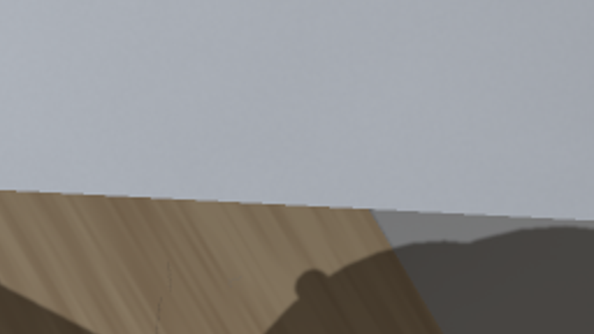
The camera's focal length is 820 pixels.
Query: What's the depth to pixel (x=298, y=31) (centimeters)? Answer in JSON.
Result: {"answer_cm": 11.0}
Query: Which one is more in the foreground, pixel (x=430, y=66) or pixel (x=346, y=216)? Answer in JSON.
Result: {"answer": "pixel (x=430, y=66)"}
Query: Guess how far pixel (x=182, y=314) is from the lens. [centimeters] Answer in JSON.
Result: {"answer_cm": 17.2}
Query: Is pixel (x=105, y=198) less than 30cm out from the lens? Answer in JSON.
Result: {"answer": true}
